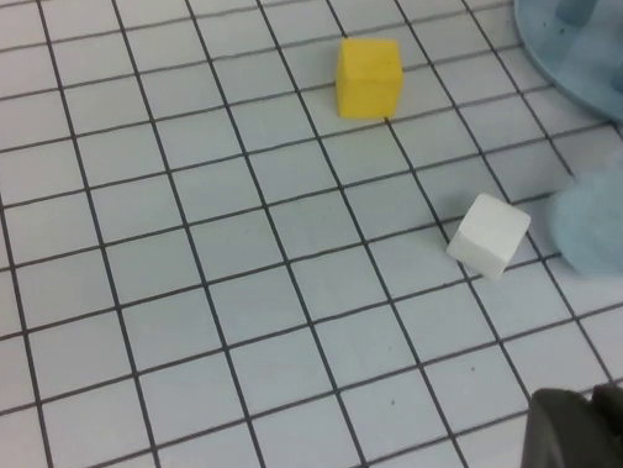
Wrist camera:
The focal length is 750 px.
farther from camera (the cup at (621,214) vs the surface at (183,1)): surface at (183,1)
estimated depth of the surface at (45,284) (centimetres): 42.2
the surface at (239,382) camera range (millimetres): 402
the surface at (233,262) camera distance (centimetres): 44.2
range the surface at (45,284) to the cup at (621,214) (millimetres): 315
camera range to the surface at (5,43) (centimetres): 51.8
